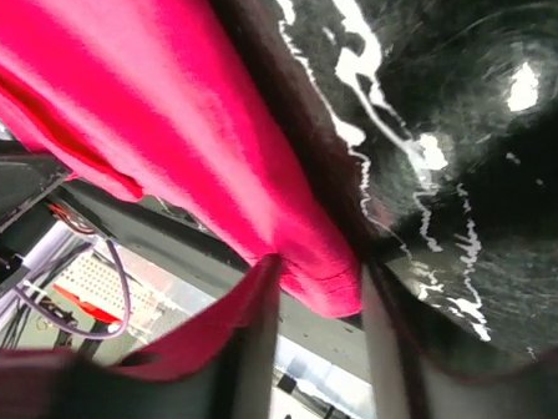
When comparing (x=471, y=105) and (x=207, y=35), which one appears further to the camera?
(x=207, y=35)

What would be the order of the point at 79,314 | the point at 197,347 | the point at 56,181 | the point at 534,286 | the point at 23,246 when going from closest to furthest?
the point at 197,347
the point at 534,286
the point at 56,181
the point at 23,246
the point at 79,314

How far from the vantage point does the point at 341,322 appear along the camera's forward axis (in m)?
0.239

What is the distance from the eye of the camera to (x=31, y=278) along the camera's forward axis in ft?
2.730

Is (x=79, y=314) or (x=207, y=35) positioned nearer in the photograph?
(x=207, y=35)

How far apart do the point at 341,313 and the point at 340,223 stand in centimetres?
3.7

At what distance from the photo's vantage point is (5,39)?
0.123 meters

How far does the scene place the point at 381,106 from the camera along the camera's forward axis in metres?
0.083

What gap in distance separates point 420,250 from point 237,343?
59 mm

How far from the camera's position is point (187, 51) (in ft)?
0.302

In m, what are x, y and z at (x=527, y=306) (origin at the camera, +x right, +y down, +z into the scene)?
(0.060, 0.023, 0.113)

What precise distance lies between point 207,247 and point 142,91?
7.70 inches

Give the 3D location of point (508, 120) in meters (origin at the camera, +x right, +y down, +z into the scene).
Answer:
(0.034, -0.013, 0.068)

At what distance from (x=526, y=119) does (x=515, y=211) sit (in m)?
0.024

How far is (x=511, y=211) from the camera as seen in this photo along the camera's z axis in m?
0.085

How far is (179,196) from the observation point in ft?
0.487

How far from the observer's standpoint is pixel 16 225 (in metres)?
0.493

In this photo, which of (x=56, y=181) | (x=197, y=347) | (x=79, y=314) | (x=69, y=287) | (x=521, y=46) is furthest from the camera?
(x=79, y=314)

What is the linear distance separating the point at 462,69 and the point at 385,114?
20mm

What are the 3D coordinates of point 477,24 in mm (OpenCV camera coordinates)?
(25, -23, 58)

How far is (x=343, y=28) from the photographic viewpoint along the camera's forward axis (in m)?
0.073
